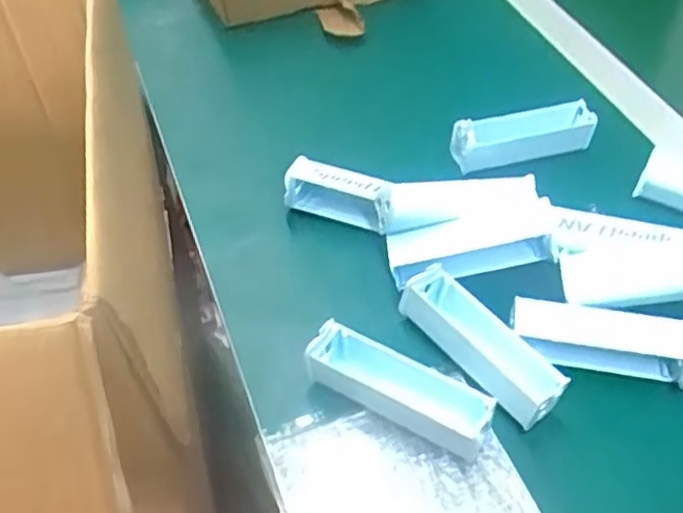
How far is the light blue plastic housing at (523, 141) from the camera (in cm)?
49.0
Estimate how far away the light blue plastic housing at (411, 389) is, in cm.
36.7
